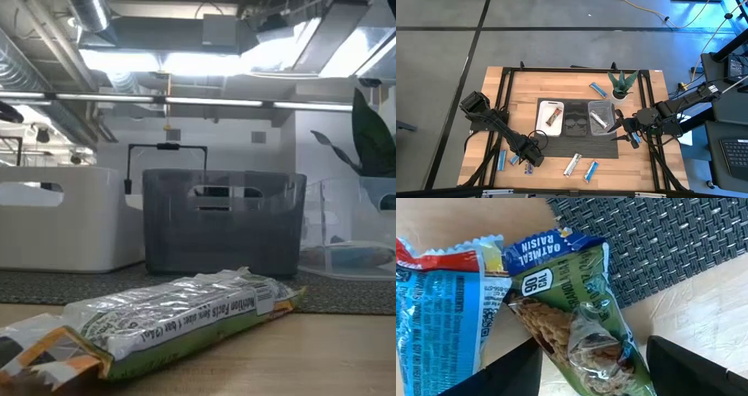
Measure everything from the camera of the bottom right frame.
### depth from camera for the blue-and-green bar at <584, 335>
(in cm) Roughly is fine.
About 8 centimetres.

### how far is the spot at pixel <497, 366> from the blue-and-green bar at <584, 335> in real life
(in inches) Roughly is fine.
The distance is about 1 inch.

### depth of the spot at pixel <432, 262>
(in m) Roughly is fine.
Looks like 0.07 metres.

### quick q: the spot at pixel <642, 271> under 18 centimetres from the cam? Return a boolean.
True

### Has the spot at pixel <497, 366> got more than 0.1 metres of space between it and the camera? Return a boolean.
False

